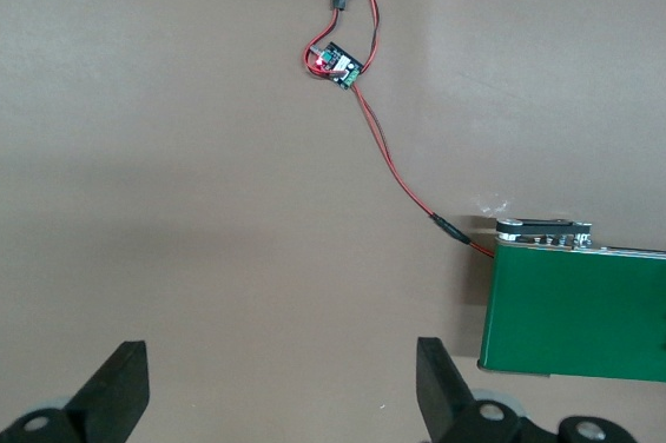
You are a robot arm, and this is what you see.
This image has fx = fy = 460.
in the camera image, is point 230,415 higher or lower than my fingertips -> lower
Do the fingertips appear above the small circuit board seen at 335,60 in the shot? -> no
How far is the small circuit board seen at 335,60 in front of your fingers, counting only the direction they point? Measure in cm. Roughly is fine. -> 39cm
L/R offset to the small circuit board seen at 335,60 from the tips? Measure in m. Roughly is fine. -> right 0.03m
